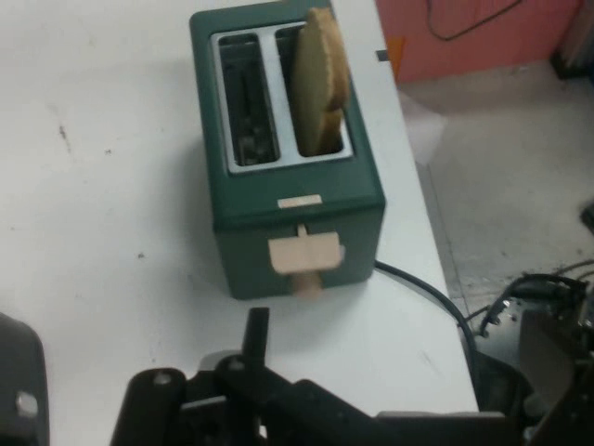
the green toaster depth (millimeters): 398
